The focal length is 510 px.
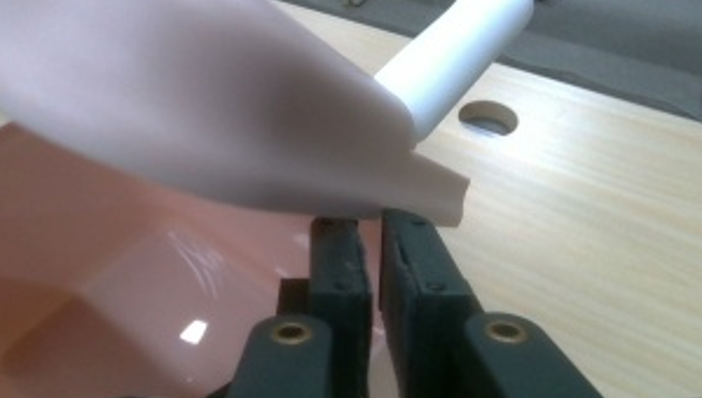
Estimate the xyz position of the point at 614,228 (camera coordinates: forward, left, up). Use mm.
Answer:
(360, -181, -20)

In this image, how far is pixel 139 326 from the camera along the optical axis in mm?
306

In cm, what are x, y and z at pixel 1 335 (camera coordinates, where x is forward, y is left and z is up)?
(28.4, 20.7, -8.1)

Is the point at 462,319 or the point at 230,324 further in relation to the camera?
the point at 230,324

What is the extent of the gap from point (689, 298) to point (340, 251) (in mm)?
319

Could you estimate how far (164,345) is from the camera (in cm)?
29.7

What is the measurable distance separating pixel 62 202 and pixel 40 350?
0.091 meters

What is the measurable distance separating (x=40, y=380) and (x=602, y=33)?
167.3cm

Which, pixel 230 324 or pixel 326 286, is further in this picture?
pixel 230 324

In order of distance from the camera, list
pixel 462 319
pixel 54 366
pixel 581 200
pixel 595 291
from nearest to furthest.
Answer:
pixel 462 319 < pixel 54 366 < pixel 595 291 < pixel 581 200

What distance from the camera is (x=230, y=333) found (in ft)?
0.991

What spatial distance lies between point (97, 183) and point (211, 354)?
127 millimetres

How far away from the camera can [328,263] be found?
85 mm

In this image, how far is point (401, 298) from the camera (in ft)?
0.268

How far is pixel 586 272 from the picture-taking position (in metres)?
0.335

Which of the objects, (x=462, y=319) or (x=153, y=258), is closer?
(x=462, y=319)

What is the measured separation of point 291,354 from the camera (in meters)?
0.065

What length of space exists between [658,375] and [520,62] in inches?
51.47

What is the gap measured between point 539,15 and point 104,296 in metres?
1.625

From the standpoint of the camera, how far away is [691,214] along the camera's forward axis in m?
0.370

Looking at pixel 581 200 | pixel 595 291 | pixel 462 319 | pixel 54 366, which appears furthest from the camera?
pixel 581 200

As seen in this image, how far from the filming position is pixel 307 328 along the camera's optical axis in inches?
2.77

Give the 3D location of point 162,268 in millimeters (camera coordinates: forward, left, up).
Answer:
(337, 128, -47)
